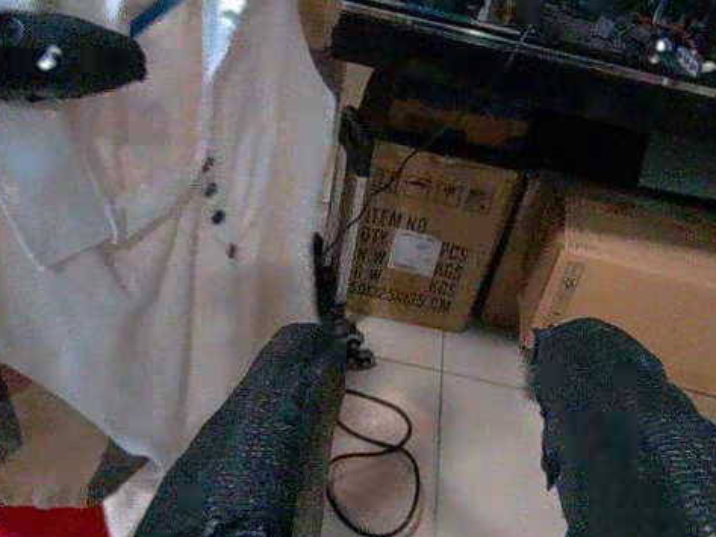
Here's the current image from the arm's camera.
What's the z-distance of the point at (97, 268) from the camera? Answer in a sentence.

Seen from the camera, the point at (97, 268) lies at a depth of 33.5 centimetres.

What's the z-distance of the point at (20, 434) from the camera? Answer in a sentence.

Seen from the camera, the point at (20, 434) lies at a depth of 38.5 centimetres.

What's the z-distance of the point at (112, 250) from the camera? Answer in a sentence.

Seen from the camera, the point at (112, 250) lies at a depth of 33.9 centimetres.

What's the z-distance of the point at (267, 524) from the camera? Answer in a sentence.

Seen from the camera, the point at (267, 524) lies at a depth of 6.0 centimetres.

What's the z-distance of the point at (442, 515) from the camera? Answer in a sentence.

Seen from the camera, the point at (442, 515) lies at a depth of 93.8 centimetres.

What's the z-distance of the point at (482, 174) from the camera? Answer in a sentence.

Seen from the camera, the point at (482, 174) lies at a depth of 111.5 centimetres.

